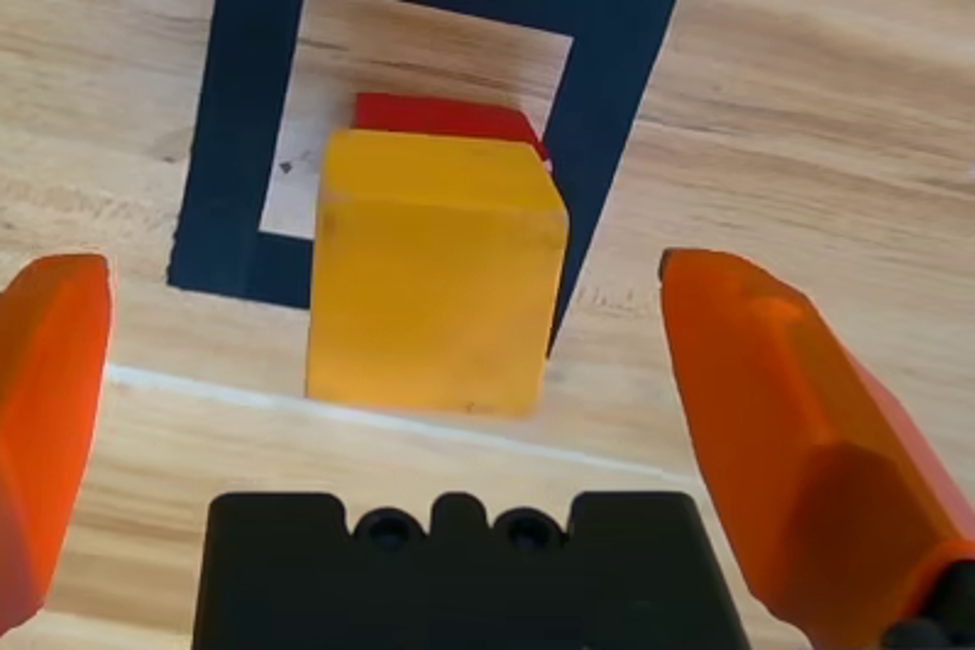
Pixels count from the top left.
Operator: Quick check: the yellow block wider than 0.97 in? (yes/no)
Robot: Yes.
